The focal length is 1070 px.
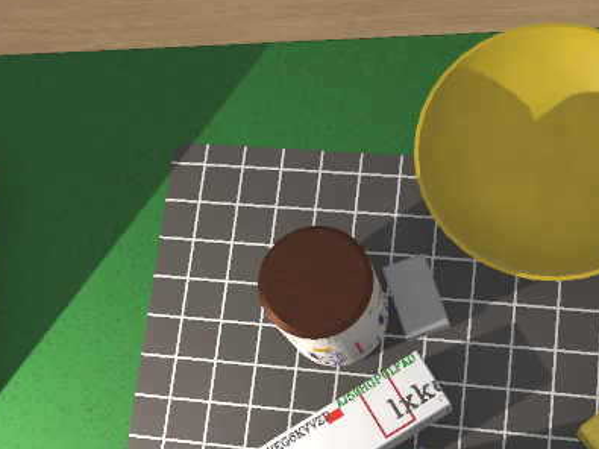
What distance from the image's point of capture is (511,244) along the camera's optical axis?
75.7cm

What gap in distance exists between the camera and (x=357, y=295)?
66.6 centimetres

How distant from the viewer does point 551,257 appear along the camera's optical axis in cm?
74.7

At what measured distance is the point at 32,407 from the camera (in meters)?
0.796

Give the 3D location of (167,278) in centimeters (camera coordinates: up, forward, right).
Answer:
(-4.1, 80.7, -9.9)

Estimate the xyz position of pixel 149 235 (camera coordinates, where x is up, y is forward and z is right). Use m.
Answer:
(-0.009, 0.820, -0.115)

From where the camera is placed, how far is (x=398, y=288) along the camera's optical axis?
75.8 centimetres

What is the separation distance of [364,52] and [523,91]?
0.127 metres

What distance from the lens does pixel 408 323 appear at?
750mm

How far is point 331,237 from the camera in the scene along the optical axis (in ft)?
2.229

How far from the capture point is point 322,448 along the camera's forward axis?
2.334 ft

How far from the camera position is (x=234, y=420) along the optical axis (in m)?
0.767

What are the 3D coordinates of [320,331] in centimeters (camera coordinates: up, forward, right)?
(-6.6, 66.3, 1.3)
